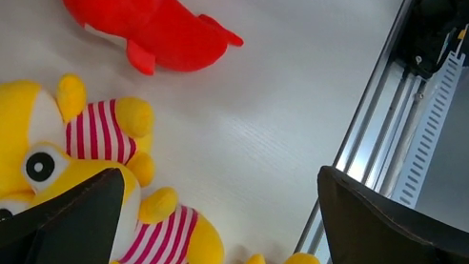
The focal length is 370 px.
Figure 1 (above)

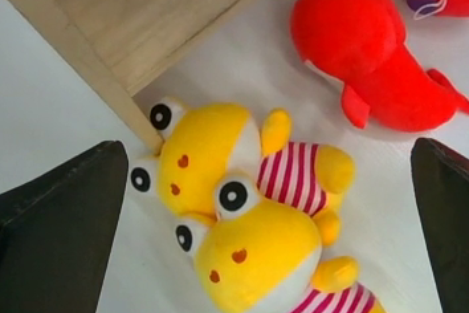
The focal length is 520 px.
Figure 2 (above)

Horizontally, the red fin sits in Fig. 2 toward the right.
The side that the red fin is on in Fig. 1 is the left.
